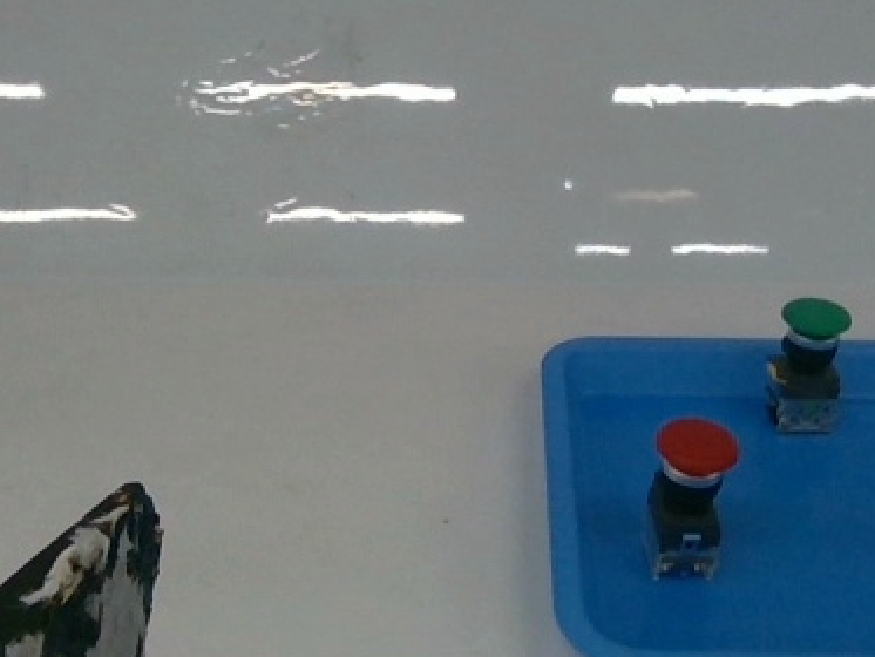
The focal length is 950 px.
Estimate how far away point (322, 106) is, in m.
0.746
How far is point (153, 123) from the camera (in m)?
0.751
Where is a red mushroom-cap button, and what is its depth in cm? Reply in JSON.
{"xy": [697, 446], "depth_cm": 42.9}
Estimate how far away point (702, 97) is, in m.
0.736
